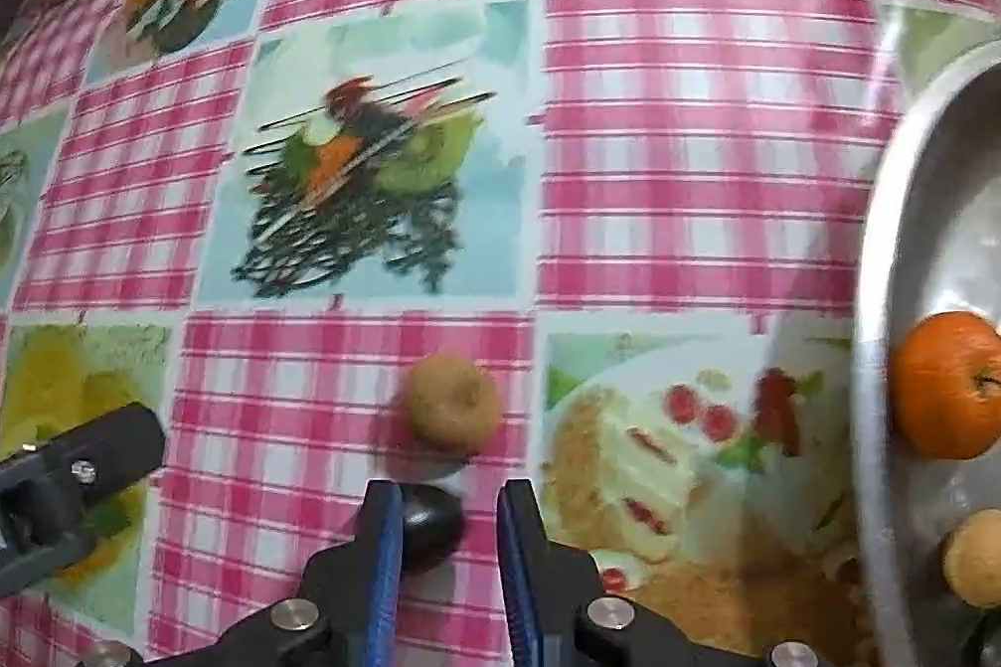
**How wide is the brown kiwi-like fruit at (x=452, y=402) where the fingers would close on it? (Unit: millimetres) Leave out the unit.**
26

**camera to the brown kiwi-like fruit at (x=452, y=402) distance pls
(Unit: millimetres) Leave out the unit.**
145

